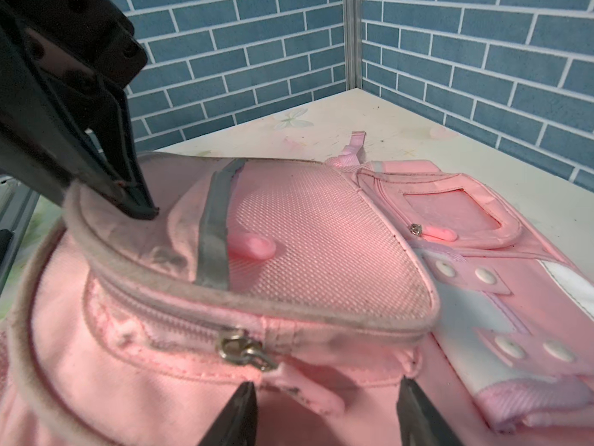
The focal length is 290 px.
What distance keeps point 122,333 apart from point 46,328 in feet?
0.13

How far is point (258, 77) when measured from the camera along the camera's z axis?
2.307 ft

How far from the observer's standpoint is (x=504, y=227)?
257 mm

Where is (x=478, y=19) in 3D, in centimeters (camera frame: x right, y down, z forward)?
(28.6, -29.6, 43.5)

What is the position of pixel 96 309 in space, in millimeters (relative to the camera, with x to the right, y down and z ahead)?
(-87, 35, 133)

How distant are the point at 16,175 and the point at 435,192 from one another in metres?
0.32

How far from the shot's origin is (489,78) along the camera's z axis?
0.45m

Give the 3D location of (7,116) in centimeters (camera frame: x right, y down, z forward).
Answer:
(-9.4, -3.2, 10.3)

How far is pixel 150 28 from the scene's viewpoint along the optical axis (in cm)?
58.0

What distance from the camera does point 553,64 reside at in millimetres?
364

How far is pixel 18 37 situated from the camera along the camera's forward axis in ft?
0.33

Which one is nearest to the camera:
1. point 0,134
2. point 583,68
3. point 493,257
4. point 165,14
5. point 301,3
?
point 0,134

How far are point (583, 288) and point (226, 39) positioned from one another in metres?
0.71

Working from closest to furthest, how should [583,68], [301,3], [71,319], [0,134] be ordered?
[0,134] → [71,319] → [583,68] → [301,3]

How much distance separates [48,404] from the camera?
0.11 m

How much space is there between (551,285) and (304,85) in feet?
2.23

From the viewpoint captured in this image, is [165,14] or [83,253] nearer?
[83,253]

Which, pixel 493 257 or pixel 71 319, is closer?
pixel 71 319

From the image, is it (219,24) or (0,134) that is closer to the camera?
(0,134)

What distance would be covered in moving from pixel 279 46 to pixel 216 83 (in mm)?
170

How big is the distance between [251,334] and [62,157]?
0.09 m

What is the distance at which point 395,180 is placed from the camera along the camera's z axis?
1.043 ft

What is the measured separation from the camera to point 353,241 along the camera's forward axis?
0.16 metres
